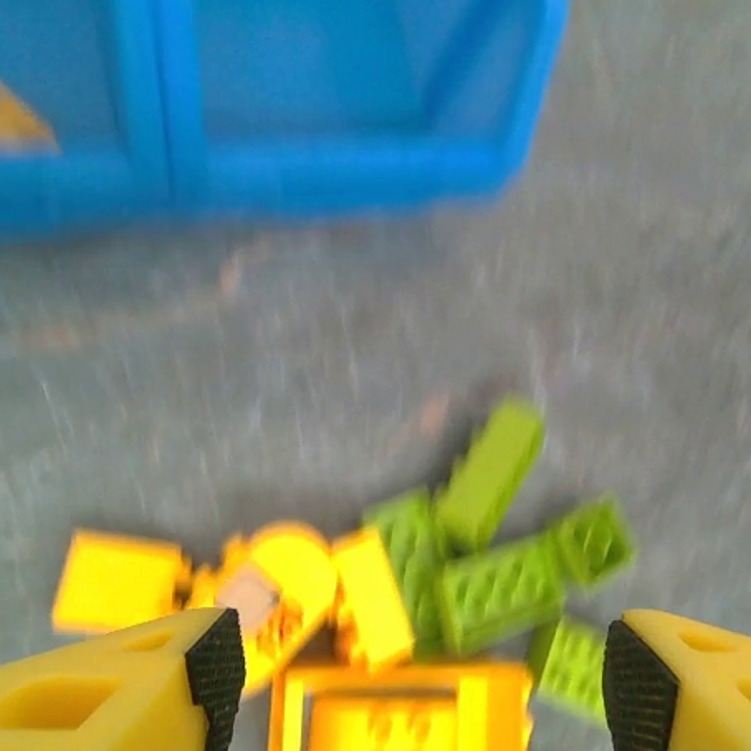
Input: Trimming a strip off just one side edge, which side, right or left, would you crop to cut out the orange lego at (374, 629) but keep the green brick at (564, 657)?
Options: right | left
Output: left
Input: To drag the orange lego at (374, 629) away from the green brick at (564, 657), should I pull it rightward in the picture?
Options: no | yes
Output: no
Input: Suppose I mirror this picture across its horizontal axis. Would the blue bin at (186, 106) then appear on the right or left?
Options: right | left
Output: left
